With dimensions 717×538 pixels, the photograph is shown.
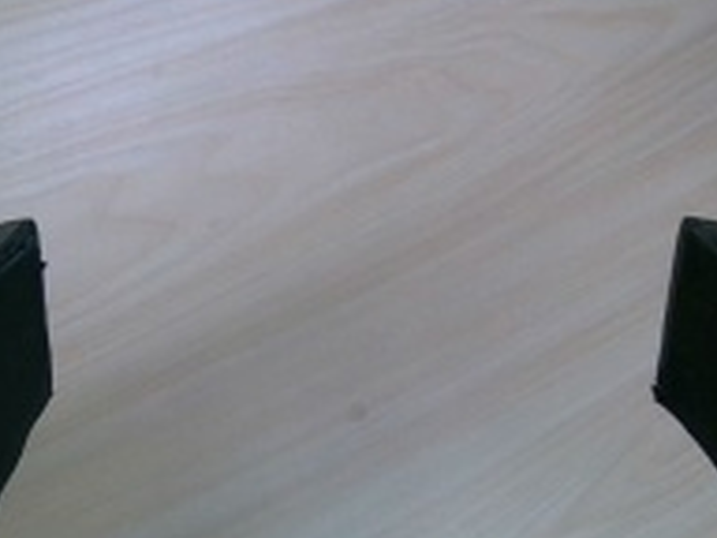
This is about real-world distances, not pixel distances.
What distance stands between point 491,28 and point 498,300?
0.107 metres

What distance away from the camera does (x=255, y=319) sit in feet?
0.920

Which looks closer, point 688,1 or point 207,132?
point 207,132

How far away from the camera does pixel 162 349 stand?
26.7cm

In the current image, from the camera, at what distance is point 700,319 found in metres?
0.096

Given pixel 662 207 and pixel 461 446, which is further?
pixel 662 207

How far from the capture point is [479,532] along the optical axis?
0.317 meters

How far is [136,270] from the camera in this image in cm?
26.3

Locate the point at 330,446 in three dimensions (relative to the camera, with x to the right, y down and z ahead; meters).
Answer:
(-0.011, 0.062, 0.292)

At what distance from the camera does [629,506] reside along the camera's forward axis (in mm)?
347

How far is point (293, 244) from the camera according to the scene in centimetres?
28.6

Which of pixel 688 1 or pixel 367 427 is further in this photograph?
pixel 688 1

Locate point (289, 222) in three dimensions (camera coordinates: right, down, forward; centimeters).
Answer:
(-2.5, -1.7, 28.6)

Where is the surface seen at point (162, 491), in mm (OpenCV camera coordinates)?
(-65, 73, 267)

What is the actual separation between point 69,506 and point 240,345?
7.5cm

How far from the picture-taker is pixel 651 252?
35.3 cm

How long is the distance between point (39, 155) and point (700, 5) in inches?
11.41

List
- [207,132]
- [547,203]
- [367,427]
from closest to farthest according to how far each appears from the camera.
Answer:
[207,132] → [367,427] → [547,203]

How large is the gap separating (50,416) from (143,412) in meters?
0.030

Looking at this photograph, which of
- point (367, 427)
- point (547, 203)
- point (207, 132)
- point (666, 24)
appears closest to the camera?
point (207, 132)

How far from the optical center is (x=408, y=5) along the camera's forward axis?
1.004ft

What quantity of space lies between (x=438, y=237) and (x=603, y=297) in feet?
0.260

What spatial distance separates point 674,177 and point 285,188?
0.177 m
